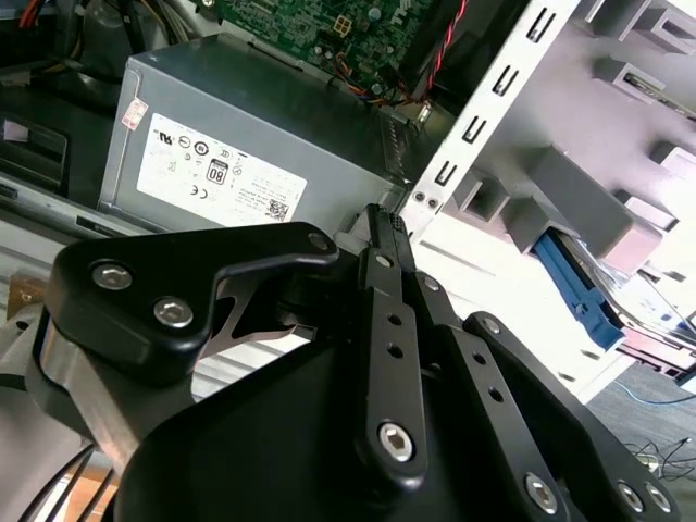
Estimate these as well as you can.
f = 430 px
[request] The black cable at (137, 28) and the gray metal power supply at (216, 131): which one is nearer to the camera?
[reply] Should be the gray metal power supply.
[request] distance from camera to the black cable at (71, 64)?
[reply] Somewhere near 32 centimetres.
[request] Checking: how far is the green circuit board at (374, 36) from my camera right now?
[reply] Its depth is about 30 centimetres.
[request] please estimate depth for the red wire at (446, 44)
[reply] Close to 17 centimetres.
